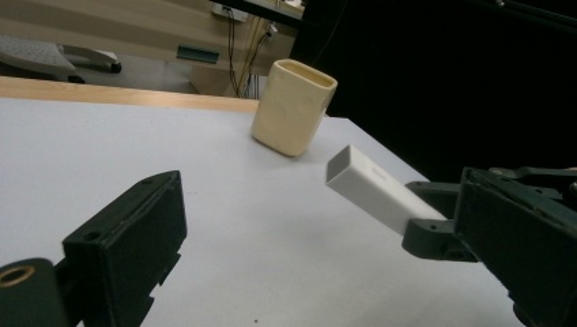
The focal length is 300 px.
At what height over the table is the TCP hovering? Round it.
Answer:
About 14 centimeters.
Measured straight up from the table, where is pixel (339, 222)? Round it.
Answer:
About 0 centimeters.
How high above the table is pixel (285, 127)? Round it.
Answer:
About 4 centimeters.
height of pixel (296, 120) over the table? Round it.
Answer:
About 6 centimeters.
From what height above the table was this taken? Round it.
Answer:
About 19 centimeters.
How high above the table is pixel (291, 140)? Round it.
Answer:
About 3 centimeters.
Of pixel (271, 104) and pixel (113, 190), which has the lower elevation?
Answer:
Pixel (113, 190).
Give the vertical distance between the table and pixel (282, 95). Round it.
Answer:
About 8 centimeters.
